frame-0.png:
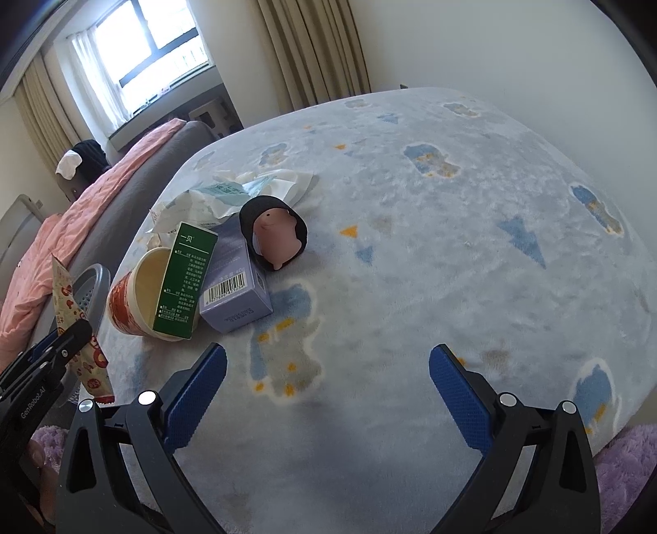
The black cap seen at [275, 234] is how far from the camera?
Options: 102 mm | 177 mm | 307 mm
177 mm
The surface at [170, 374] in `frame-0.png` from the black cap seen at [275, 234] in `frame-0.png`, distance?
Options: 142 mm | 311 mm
142 mm
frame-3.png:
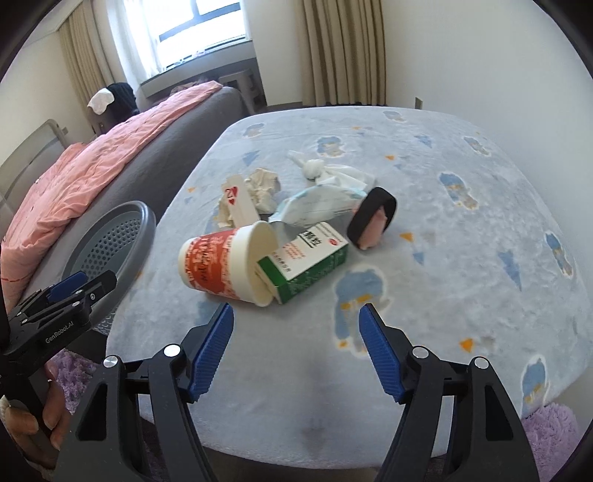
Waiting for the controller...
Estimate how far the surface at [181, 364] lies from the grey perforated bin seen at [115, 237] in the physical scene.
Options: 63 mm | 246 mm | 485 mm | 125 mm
485 mm
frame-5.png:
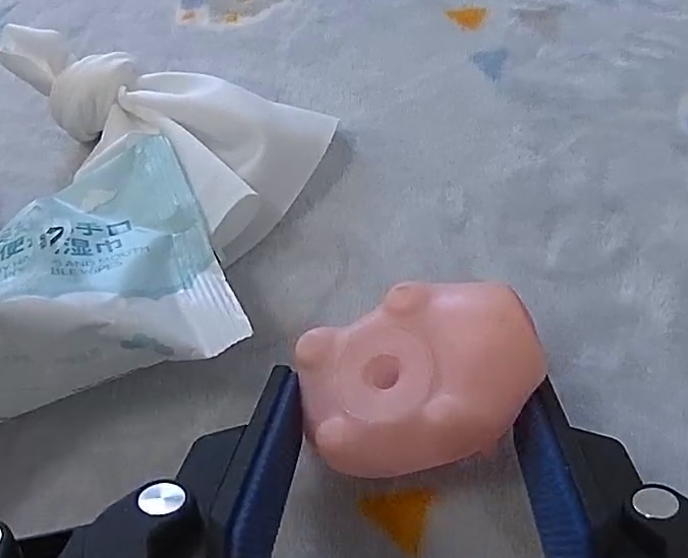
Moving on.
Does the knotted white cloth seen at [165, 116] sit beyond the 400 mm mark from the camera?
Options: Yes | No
No
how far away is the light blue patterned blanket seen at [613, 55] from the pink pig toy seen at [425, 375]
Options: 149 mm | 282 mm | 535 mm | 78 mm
149 mm
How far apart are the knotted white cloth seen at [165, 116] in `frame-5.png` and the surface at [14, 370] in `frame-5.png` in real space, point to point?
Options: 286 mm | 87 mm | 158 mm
87 mm
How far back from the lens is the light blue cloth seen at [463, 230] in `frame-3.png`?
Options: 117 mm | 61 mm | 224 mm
224 mm
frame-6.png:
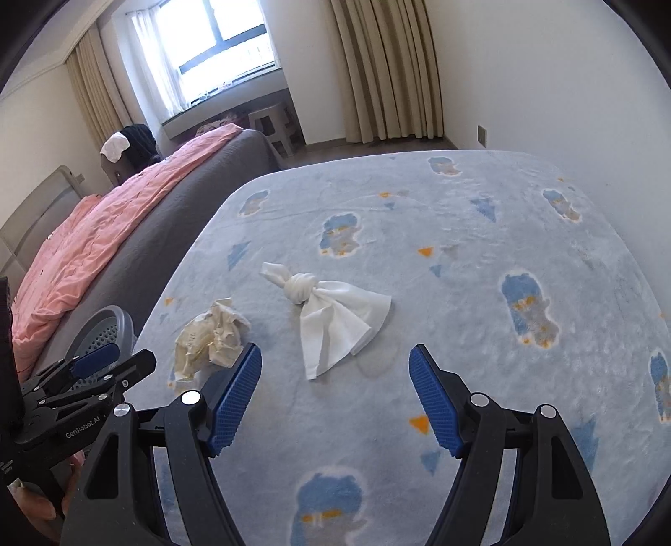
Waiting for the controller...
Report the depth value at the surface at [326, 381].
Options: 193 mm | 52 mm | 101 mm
193 mm
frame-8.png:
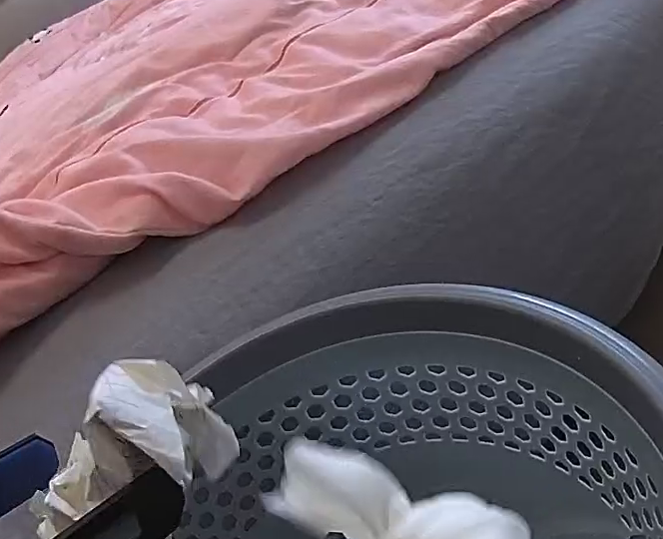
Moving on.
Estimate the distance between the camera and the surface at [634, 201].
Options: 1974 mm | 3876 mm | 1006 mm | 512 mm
512 mm
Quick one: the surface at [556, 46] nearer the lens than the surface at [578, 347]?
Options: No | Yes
No
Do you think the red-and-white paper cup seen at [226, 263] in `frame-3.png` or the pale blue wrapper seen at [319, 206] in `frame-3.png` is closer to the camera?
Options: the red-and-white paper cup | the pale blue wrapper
the red-and-white paper cup
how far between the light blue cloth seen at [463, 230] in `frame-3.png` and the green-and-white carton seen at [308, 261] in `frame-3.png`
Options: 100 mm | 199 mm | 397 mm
199 mm
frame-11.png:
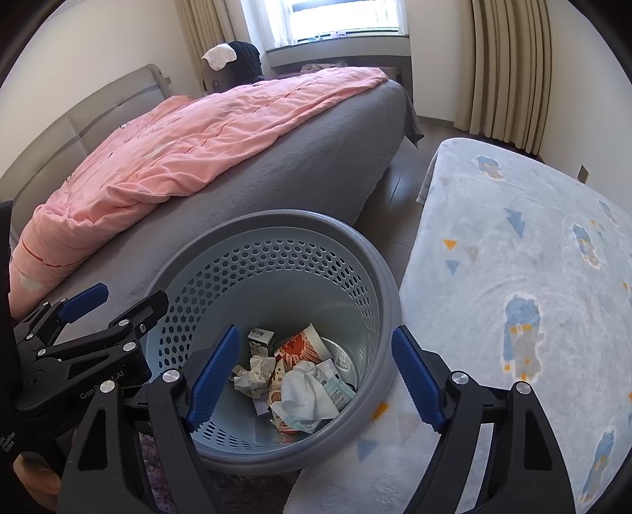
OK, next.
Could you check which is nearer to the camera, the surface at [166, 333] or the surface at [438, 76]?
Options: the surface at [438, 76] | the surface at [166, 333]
the surface at [166, 333]
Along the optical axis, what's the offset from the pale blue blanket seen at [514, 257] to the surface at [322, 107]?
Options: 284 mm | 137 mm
284 mm
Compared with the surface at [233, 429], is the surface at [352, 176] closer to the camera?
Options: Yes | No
No
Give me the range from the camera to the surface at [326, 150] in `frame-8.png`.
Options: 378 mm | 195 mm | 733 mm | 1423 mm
378 mm
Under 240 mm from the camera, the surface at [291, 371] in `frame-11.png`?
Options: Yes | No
No
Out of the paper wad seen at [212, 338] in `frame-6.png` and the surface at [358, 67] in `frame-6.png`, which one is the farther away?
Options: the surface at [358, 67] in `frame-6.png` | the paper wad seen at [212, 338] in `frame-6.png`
the surface at [358, 67] in `frame-6.png`
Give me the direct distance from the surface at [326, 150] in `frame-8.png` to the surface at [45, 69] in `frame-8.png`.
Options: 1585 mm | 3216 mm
1585 mm
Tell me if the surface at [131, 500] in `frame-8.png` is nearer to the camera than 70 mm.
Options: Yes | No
No
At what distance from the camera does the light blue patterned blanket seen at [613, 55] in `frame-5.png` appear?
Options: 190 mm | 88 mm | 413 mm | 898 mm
190 mm
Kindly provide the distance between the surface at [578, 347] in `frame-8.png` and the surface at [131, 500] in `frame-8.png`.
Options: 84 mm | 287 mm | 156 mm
156 mm
